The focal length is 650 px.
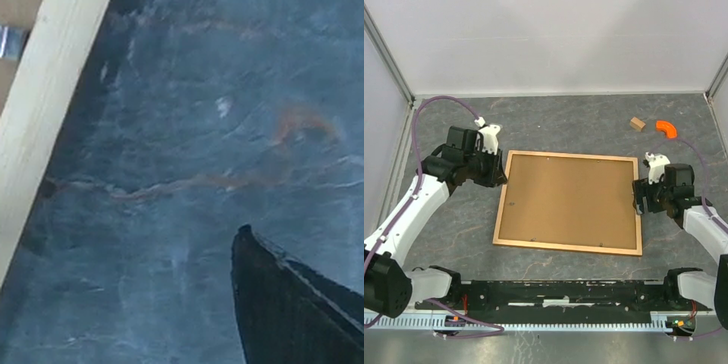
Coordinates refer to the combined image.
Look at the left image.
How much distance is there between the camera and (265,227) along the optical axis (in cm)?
18.4

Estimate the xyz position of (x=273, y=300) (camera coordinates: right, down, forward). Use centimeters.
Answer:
(1.6, 2.1, 12.2)

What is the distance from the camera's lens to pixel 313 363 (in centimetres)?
10.2

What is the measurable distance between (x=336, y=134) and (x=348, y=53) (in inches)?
0.84

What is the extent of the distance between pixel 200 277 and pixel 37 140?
0.201 feet

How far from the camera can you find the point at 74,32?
0.500 feet

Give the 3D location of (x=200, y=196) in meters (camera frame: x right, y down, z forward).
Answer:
(0.004, 0.004, 0.180)

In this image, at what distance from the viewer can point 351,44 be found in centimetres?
17.8

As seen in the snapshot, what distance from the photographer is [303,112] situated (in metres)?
0.180

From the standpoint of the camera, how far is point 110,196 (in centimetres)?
17.7

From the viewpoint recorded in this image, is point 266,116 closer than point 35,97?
No

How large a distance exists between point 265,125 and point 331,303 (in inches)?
3.26

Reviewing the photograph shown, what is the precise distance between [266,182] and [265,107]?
0.067ft

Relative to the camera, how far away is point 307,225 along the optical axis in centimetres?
18.5

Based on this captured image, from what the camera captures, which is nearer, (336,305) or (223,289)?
(336,305)

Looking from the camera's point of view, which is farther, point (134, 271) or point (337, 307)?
point (134, 271)

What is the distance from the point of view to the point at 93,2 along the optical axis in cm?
15.2

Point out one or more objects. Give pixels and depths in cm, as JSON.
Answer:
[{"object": "border strip", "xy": [48, 97], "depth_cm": 15.5}]
